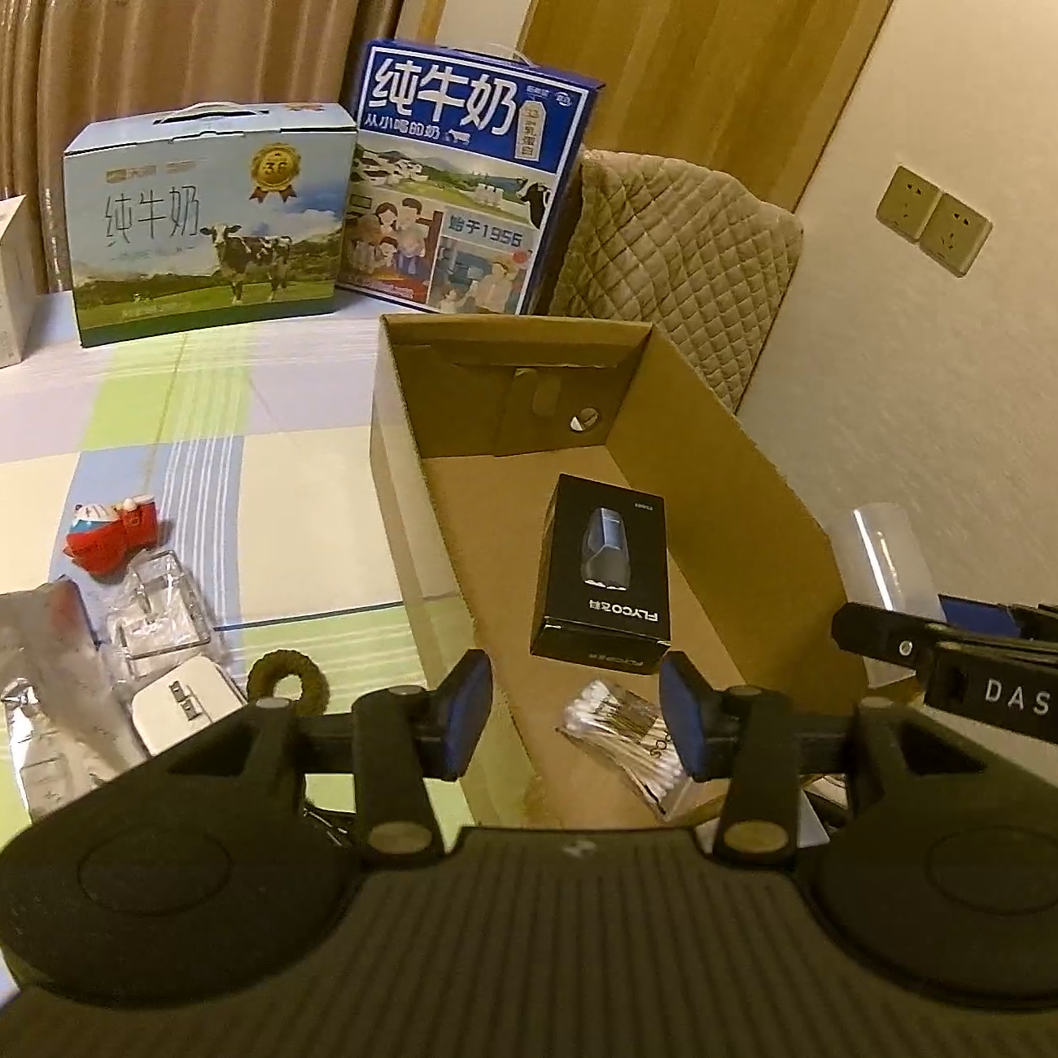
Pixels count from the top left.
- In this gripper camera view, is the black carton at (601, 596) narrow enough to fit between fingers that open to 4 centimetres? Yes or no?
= No
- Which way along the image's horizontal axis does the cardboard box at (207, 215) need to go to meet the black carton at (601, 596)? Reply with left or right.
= right
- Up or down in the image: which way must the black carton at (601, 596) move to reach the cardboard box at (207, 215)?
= up
